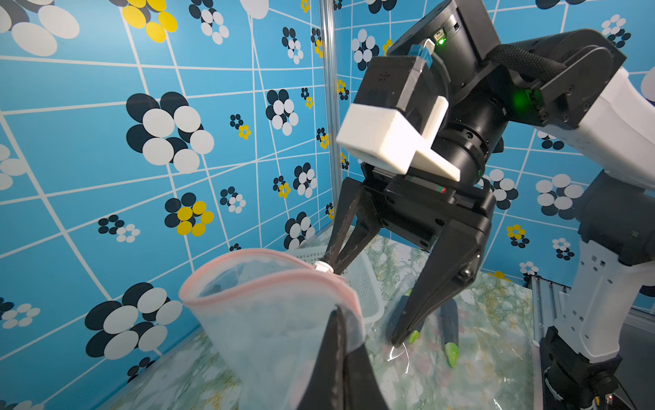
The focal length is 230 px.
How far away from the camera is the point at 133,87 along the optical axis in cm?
44.6

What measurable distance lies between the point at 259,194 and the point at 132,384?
0.496 m

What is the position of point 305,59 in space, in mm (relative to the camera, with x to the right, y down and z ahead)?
(-112, -433, 793)

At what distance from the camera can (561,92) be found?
0.166m

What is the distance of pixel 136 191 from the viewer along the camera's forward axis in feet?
1.572

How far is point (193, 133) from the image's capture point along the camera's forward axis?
1.799ft

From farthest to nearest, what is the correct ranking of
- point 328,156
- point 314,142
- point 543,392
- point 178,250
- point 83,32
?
point 328,156 > point 314,142 > point 178,250 > point 543,392 > point 83,32

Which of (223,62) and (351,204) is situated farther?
(223,62)

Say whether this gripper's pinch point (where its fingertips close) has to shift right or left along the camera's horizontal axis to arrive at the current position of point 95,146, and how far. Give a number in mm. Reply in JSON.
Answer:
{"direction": "left", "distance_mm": 446}

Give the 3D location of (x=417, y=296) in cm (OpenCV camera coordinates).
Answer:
(4.7, 5.8, 13.7)

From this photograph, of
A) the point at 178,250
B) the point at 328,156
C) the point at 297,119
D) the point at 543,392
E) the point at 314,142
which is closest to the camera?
the point at 543,392

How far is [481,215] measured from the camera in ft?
0.455

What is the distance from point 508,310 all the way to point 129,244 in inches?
36.68

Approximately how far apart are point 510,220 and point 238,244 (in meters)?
0.838

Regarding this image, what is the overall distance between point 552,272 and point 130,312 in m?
1.121

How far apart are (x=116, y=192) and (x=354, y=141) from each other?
0.566 metres

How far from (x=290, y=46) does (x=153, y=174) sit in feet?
1.719

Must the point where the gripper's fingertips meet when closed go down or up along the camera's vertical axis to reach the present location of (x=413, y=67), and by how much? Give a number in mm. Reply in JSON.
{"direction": "up", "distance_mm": 100}

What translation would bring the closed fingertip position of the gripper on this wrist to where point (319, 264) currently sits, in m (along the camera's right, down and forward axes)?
(-0.014, 0.001, 0.081)

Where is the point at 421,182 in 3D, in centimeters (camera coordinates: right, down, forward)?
(5.9, -0.7, 16.3)

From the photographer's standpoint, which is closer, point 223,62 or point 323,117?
point 223,62

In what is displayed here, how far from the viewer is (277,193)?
80.1 cm

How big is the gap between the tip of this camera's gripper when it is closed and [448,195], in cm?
10.3

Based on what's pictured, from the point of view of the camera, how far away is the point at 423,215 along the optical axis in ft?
0.527

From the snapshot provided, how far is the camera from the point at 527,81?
0.176 metres

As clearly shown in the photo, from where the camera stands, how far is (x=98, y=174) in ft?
1.407

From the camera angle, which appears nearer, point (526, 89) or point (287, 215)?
point (526, 89)
